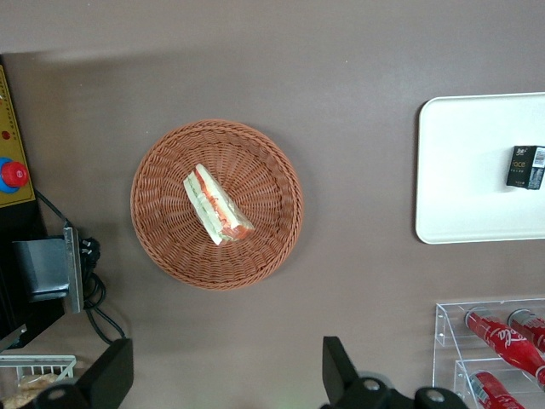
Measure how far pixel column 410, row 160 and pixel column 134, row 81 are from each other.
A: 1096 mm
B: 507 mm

B: 507 mm

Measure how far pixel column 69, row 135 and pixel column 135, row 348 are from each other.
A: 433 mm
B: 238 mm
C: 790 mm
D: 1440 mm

A: 433 mm

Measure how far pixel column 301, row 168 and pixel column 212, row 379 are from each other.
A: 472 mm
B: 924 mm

A: 472 mm

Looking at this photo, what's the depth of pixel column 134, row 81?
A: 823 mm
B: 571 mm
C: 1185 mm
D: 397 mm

B: 571 mm

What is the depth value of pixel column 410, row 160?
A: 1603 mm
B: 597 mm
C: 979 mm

B: 597 mm

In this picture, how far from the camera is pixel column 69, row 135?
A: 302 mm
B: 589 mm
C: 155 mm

B: 589 mm

